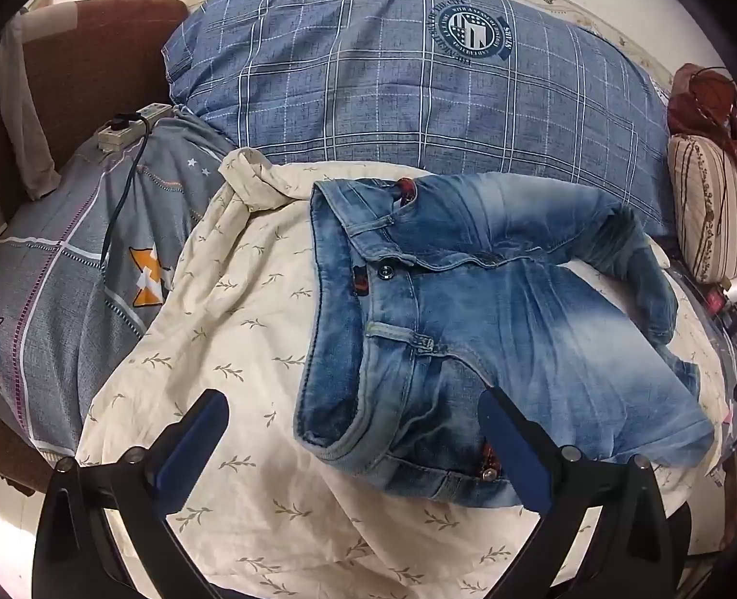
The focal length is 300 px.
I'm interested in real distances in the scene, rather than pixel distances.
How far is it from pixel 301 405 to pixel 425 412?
0.274 ft

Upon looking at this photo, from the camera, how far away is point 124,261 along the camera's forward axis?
0.262 meters

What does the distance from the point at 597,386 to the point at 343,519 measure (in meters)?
0.225

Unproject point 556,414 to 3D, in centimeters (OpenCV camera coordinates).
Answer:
(14.8, 8.7, 18.3)

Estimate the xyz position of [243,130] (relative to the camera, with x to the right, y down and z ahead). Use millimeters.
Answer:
(-220, -307, 435)

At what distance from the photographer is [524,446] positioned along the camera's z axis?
0.071 metres

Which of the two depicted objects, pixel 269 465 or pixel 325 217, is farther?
pixel 325 217

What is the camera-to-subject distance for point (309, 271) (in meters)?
0.298

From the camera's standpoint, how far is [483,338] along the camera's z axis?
8.96 inches

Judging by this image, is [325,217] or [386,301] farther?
[325,217]

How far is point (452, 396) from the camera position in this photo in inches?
7.60

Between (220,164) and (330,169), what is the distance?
0.181 metres

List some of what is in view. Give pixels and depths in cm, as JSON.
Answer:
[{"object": "cream leaf-print cloth", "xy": [233, 326], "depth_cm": 24.5}, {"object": "blue plaid pillow", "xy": [392, 95], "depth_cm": 39.8}, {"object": "power strip", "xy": [134, 127], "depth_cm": 33.8}]

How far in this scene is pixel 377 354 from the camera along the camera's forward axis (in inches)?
8.33

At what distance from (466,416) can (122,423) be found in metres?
0.264

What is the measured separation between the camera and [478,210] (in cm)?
34.3

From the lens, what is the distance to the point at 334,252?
0.301 m

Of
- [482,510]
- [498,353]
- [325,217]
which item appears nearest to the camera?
[482,510]
